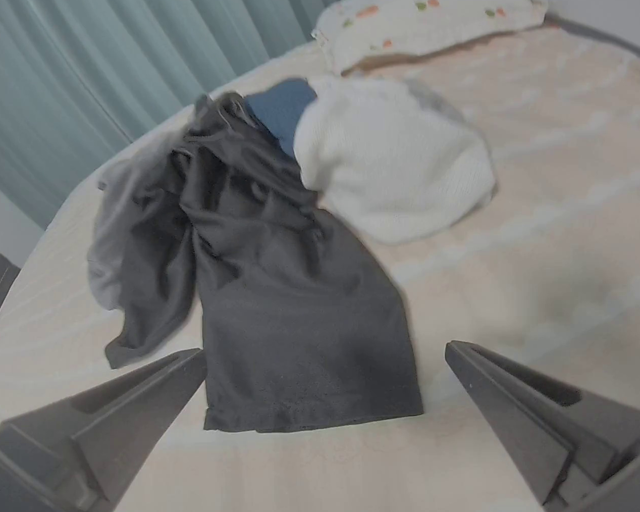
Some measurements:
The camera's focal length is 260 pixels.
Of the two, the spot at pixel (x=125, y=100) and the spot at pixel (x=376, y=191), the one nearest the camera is the spot at pixel (x=376, y=191).
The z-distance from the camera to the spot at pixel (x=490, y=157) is 19 cm.
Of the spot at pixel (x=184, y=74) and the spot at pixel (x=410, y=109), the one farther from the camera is the spot at pixel (x=184, y=74).
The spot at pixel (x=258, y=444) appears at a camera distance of 14 cm.
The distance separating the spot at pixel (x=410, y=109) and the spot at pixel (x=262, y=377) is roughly 21 cm.
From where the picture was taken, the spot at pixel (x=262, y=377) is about 16 cm away.
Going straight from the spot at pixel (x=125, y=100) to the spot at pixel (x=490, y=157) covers 172 cm.
